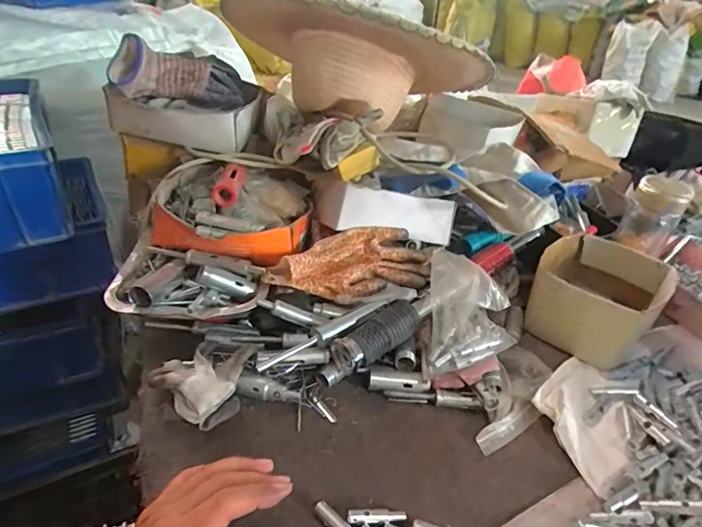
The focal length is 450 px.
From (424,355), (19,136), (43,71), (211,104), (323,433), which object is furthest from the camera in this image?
(43,71)

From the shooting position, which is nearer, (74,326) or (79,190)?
(74,326)

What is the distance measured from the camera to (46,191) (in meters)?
0.617

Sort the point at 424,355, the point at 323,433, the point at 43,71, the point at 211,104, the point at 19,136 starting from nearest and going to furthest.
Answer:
1. the point at 323,433
2. the point at 424,355
3. the point at 211,104
4. the point at 19,136
5. the point at 43,71

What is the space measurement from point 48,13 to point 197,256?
2.385ft

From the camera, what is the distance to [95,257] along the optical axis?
0.707 metres

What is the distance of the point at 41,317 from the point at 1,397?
143 mm

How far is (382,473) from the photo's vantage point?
429mm

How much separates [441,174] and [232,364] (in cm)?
33.7

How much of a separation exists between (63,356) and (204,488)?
565mm

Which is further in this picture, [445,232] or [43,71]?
[43,71]

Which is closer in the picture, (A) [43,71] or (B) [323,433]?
(B) [323,433]

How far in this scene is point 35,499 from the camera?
68.1cm

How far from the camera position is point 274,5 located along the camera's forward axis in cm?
52.5

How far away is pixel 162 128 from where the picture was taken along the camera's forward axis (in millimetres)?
587

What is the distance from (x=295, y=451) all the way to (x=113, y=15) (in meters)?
0.995

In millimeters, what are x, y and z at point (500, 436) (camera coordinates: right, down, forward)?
(158, 183, 476)

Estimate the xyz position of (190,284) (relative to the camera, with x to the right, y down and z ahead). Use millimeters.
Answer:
(-192, 25, 537)

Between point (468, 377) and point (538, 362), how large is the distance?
0.107 metres

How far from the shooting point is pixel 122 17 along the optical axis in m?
0.970

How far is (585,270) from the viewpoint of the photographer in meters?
0.686

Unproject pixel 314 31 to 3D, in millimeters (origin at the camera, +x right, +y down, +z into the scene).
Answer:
(-46, -294, 570)

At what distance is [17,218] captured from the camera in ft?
2.011
